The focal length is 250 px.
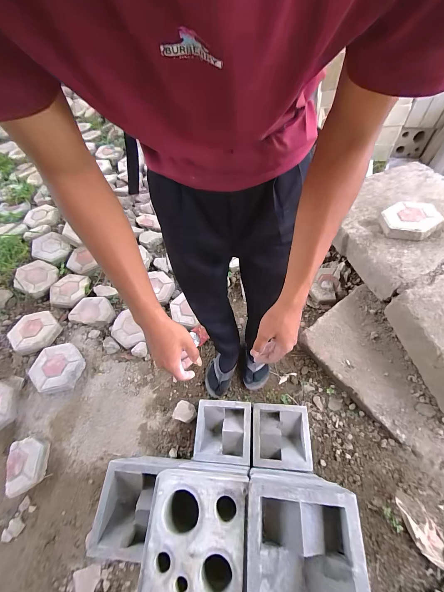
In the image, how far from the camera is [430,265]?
965 millimetres

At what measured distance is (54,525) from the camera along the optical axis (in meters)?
0.889

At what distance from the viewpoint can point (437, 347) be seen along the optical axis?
0.825m

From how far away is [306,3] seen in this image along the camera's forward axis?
0.162 m

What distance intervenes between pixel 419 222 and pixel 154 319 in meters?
1.142

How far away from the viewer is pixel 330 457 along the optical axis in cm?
92.1

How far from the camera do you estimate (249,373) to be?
1058 mm

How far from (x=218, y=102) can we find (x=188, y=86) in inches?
1.22

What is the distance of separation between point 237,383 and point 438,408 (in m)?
0.714

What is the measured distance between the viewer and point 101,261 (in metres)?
0.382

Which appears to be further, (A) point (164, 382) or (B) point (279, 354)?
(A) point (164, 382)

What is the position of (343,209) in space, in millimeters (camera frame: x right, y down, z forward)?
(170, -122, 351)

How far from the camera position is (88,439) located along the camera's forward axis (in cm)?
100.8

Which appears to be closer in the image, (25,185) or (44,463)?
(44,463)

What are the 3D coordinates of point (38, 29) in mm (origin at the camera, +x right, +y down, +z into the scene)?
(-124, -181, 170)

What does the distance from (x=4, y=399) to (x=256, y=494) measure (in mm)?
1121

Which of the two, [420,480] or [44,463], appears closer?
[420,480]

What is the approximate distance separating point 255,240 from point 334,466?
881 millimetres

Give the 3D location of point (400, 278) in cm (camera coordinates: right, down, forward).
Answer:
(68.2, -6.8, 95.9)

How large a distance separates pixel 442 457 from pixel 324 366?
44.4cm

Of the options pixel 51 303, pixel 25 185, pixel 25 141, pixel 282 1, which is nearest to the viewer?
pixel 282 1

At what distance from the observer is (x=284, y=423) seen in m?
0.924

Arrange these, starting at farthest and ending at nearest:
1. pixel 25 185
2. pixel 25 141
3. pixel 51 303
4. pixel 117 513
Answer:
1. pixel 25 185
2. pixel 51 303
3. pixel 117 513
4. pixel 25 141
